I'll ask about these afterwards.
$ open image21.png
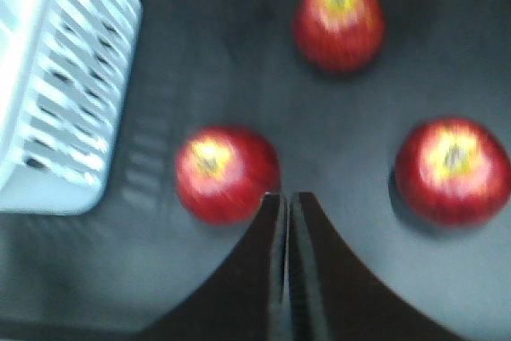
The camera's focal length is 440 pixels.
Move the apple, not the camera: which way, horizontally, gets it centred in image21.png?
left
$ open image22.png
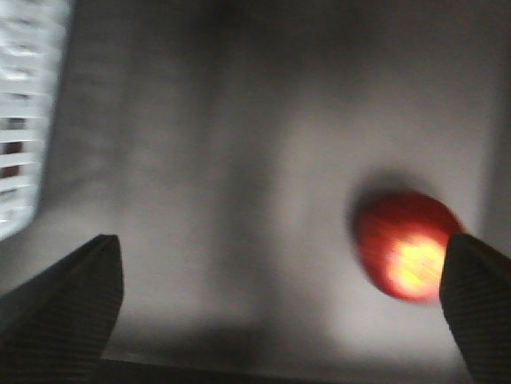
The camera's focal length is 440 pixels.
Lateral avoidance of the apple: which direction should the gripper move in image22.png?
left
